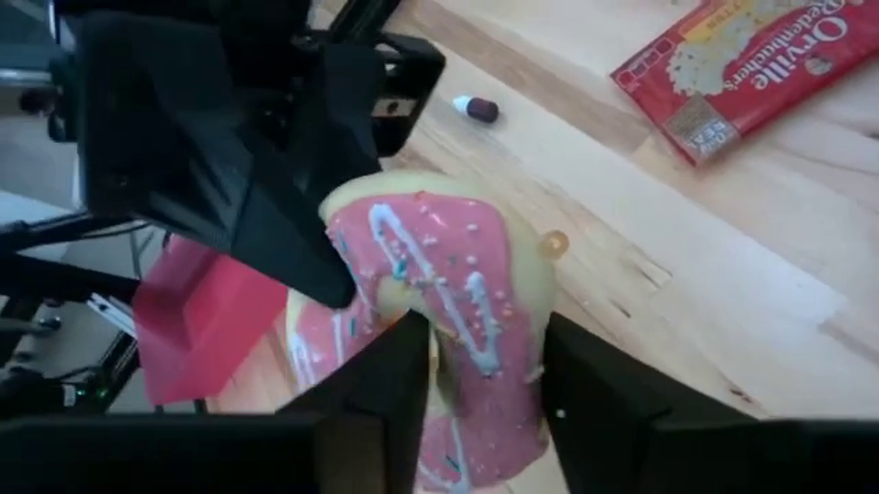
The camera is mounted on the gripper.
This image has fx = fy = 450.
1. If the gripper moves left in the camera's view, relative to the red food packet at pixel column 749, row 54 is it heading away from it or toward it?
away from it
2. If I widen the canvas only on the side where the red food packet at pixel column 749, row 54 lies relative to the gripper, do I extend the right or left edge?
right
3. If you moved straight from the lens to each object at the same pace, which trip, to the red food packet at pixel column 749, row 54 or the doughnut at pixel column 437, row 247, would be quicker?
the doughnut
